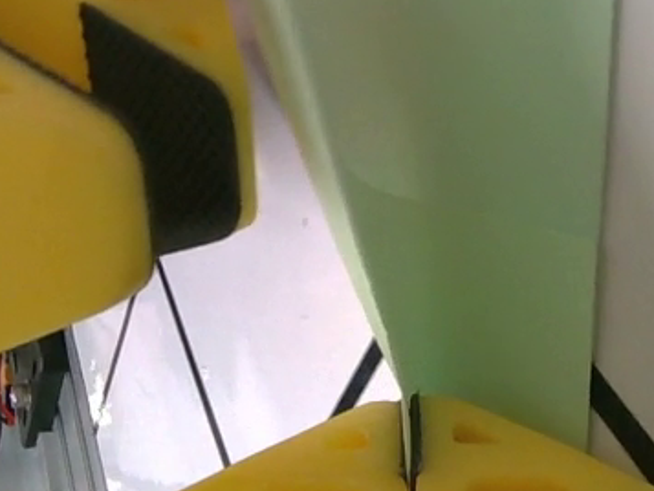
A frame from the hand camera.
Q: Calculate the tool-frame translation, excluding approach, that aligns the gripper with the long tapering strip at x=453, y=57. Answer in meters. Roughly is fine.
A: 0.01 right; 0.04 up
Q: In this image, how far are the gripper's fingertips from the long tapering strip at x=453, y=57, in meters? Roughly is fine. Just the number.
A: 0.05
